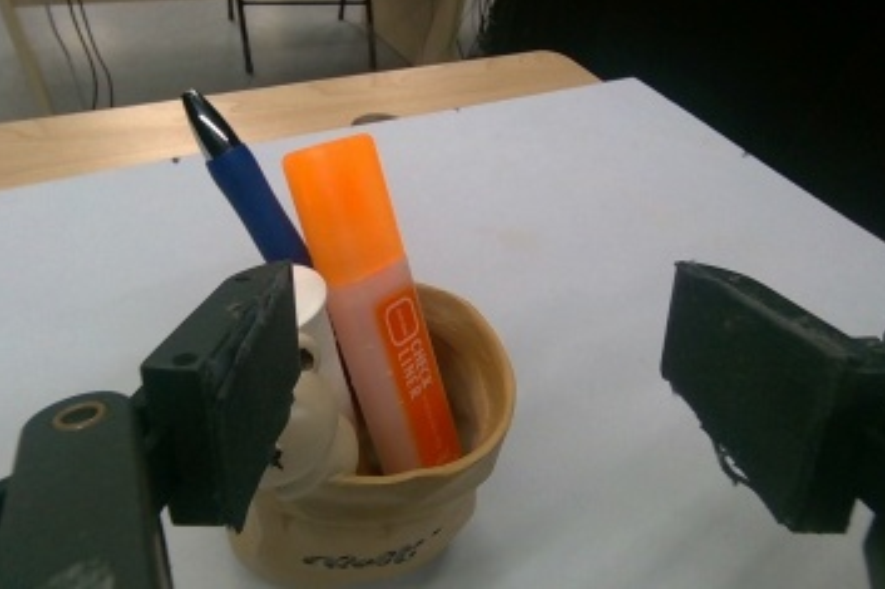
the blue pen at (251, 201) length: 47 millimeters
3D distance between the orange highlighter at (364, 276) and the tan soft cup at (397, 515): 61 millimeters
depth to the tan soft cup at (397, 515): 136 millimeters
